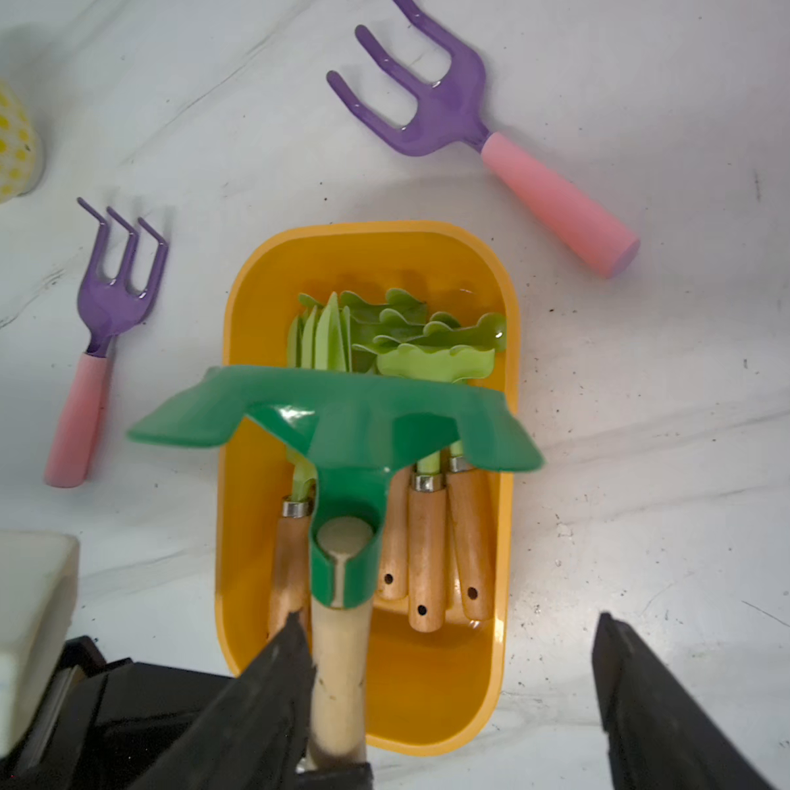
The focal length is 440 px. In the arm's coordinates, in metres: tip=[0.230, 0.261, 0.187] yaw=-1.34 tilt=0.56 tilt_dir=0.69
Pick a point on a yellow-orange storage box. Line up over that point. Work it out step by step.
Yellow-orange storage box: at (422, 684)
Where the gripper would land: (539, 498)
Gap right in the picture ≈ -0.064 m
Gap up in the picture ≈ -0.098 m
Picture right, in the arm's axes = (cos(yaw), sin(yaw)) = (cos(-1.34), sin(-1.34)) = (0.229, -0.973)
Picture up, in the arm's axes = (-sin(yaw), cos(yaw)) = (0.973, 0.229)
Move = gap right × picture right + gap up × picture up = -0.064 × (0.229, -0.973) + (-0.098) × (0.973, 0.229) = (-0.110, 0.040) m
Goal = tip + move = (0.230, 0.261) + (-0.110, 0.040) = (0.120, 0.301) m
Distance to move = √((-0.110)² + 0.040²) = 0.117 m
Already lined up (within 0.02 m)? 0.117 ≥ 0.02, so no
